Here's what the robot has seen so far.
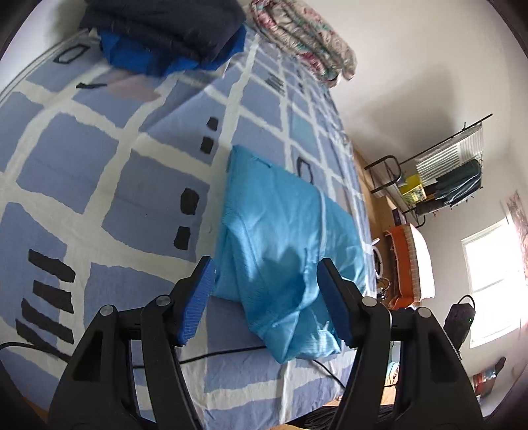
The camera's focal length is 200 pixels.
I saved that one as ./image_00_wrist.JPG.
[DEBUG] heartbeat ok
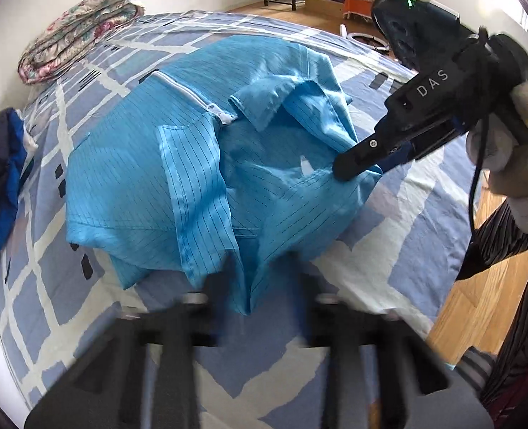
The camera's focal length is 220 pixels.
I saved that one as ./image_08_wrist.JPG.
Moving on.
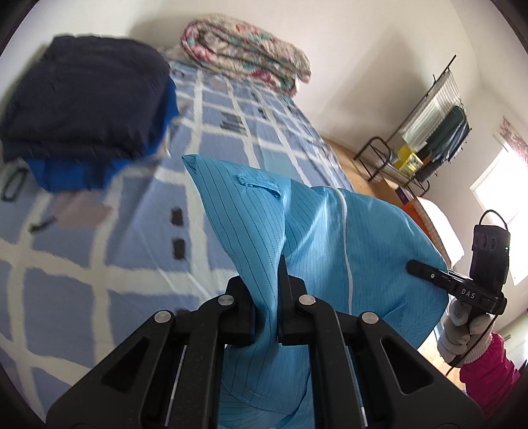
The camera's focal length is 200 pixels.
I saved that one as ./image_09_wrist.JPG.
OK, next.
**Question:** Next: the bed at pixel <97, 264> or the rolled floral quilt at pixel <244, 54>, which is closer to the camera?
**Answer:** The bed

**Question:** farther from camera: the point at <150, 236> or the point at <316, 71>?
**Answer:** The point at <316, 71>

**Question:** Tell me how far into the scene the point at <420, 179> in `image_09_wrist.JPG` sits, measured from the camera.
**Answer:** 77.8 in

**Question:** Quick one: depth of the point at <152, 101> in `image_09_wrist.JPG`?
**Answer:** 10.0 in

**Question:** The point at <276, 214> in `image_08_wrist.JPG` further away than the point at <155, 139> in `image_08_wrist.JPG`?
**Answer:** No

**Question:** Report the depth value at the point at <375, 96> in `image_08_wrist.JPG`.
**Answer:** 9.5 in

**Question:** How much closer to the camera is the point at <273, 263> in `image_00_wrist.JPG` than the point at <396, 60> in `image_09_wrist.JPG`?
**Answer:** 37.6 in

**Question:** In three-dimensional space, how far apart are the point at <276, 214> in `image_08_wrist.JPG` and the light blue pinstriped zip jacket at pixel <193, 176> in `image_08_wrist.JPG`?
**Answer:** 2.4 in

